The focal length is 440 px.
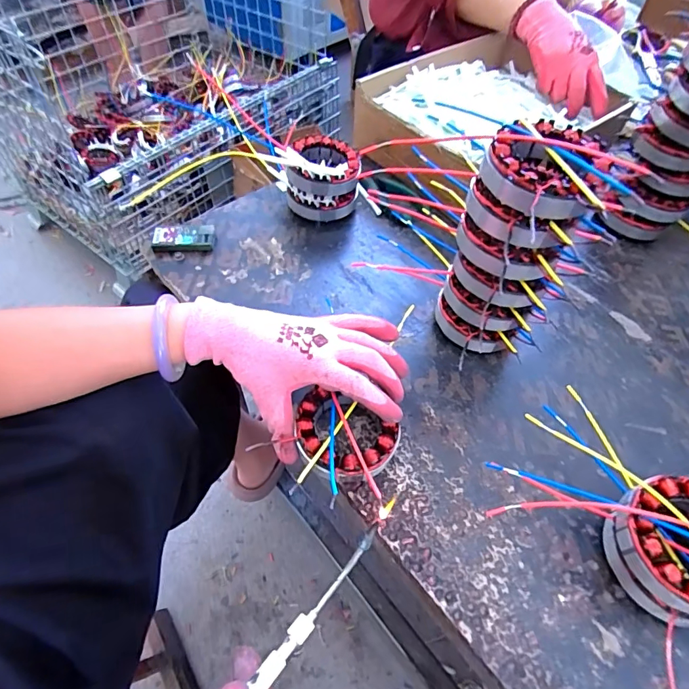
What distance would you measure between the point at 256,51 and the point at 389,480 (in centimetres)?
151.5

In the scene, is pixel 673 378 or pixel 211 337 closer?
pixel 211 337

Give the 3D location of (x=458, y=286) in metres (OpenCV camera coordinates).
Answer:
(0.108, -0.055, 0.421)

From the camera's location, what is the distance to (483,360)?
1.481ft

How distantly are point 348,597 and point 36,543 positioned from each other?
57.3cm

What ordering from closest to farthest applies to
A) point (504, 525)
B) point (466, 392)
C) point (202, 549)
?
point (504, 525) < point (466, 392) < point (202, 549)

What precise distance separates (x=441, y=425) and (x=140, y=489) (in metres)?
0.278

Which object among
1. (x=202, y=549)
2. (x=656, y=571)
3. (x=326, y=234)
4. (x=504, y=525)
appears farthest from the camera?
(x=202, y=549)

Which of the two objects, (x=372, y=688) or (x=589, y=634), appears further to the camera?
(x=372, y=688)

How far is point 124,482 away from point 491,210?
37.9 centimetres

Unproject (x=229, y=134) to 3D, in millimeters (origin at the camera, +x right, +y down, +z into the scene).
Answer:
(-282, -513, 1088)

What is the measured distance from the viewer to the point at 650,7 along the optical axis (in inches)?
35.42

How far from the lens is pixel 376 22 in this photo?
101.0cm

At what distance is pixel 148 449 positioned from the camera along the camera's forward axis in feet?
1.307

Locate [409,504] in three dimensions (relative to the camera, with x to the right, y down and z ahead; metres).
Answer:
(0.052, 0.130, 0.361)

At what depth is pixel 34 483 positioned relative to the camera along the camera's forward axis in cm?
34.9

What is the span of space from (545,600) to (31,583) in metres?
0.390

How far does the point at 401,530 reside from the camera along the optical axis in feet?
1.145

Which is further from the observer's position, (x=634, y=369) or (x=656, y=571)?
(x=634, y=369)

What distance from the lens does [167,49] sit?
61.03 inches

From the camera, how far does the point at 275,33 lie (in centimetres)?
136.6

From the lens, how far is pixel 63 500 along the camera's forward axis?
36.6cm

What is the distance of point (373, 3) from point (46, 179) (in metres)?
0.900
